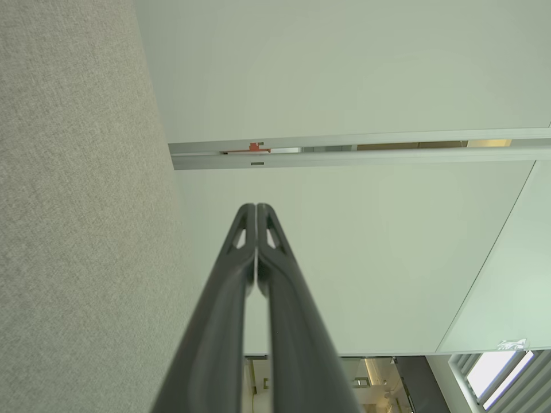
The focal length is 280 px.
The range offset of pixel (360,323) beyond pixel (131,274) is 34 in.
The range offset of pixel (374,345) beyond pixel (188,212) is 15 in.
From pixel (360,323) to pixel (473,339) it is 20 in.
